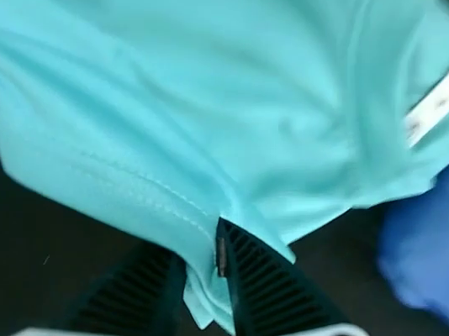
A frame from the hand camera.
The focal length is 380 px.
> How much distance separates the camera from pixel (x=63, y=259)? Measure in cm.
19.8 centimetres
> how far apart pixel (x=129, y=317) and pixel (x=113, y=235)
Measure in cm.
11.4 centimetres
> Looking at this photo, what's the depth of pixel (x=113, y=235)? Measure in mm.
194 millimetres
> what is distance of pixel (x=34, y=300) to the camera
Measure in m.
0.210 metres
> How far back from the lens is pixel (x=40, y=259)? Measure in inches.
7.8 inches
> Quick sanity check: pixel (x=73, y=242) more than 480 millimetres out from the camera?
no
